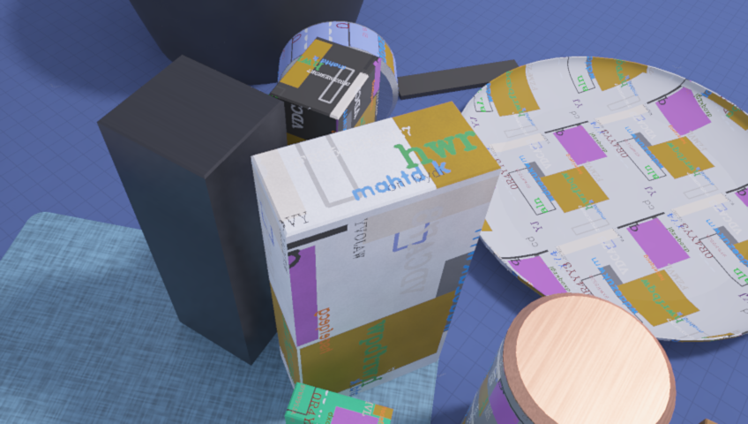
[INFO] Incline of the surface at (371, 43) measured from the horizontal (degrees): 32
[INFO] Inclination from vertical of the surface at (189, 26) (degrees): 13
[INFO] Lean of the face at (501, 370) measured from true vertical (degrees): 2
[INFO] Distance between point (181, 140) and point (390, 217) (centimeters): 8.4
